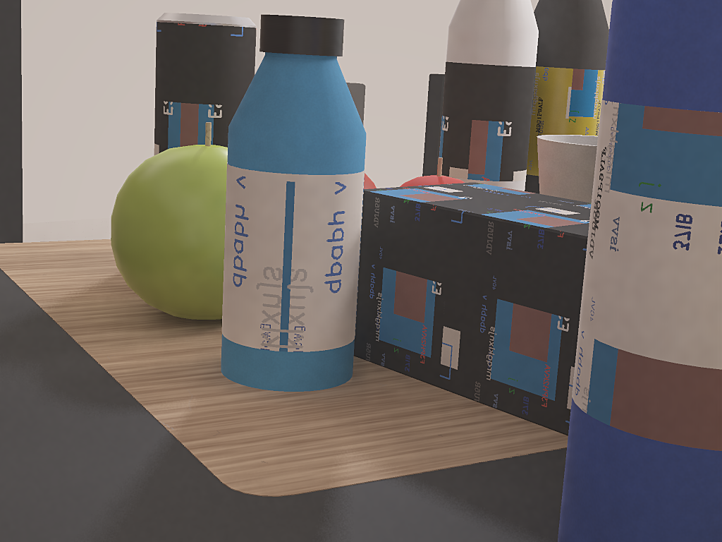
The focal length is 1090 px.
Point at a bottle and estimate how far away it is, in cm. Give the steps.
Location: (293, 214)
Edges: (284, 391), (303, 16)
Size in the image = sqrt((303 - 284)^2 + (391 - 16)^2) = 375 px
True size ≈ 13.3 cm
Depth = focal length * true size / size in the image = 1090 * 13.3 / 375 = 38.7 cm
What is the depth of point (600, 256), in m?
0.259
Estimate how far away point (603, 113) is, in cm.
26.0
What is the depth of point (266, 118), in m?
0.378
